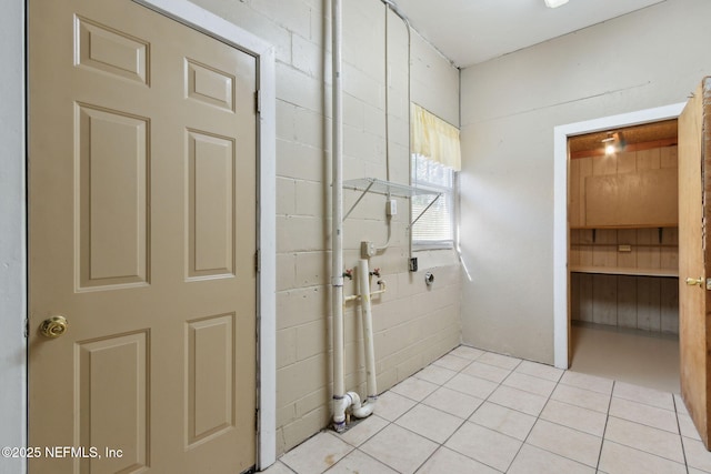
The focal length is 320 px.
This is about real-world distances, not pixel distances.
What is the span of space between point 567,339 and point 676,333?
2.22m

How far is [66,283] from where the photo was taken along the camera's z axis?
3.78 feet

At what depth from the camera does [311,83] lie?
197 centimetres

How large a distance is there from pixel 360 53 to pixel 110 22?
155 centimetres

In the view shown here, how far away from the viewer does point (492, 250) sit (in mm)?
3369

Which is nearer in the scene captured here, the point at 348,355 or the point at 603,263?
the point at 348,355

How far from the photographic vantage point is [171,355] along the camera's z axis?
4.63 ft

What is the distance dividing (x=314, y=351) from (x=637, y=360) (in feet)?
10.8

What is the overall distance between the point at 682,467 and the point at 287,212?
8.21 feet

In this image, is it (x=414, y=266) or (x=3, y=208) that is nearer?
(x=3, y=208)

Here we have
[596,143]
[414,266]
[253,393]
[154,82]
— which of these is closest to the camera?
[154,82]

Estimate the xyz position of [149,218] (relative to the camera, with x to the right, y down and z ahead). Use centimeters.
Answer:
(-86, -8, 135)

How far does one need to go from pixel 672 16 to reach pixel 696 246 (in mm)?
1841

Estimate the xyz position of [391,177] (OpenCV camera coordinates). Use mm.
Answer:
(296, -492, 2637)

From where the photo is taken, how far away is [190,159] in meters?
1.47

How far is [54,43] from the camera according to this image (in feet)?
3.68

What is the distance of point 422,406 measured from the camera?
2.30m

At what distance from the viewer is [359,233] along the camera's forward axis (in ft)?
7.62

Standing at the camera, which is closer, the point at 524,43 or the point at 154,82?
the point at 154,82

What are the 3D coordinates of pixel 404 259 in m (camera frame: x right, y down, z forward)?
(0.43, 0.19, 2.78)

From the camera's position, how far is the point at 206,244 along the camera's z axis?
4.99 feet

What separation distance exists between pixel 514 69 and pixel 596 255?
2.96 meters

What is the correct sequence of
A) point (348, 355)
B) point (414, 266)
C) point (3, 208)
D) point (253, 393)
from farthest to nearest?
point (414, 266), point (348, 355), point (253, 393), point (3, 208)
